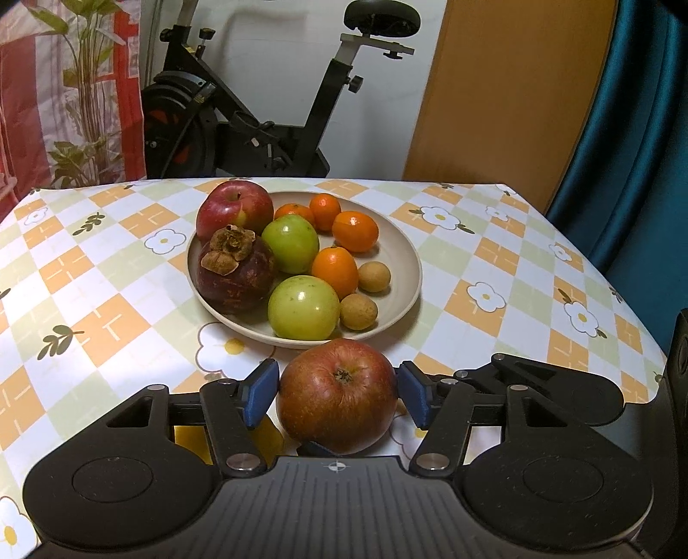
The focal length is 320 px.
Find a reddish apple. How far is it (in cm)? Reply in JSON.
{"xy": [338, 404], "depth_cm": 12.0}
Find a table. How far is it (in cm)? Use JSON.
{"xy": [108, 318], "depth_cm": 18.8}
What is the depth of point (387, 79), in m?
0.907
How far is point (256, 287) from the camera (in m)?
0.189
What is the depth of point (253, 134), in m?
0.678
